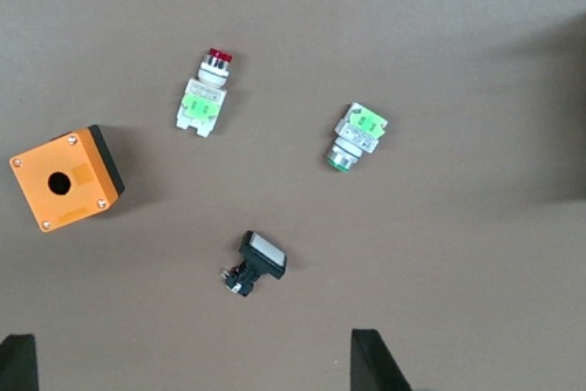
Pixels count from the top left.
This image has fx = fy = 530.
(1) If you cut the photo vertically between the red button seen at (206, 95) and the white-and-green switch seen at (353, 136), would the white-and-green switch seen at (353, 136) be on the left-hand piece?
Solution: no
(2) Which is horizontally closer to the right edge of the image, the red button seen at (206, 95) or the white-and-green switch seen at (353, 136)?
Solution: the white-and-green switch
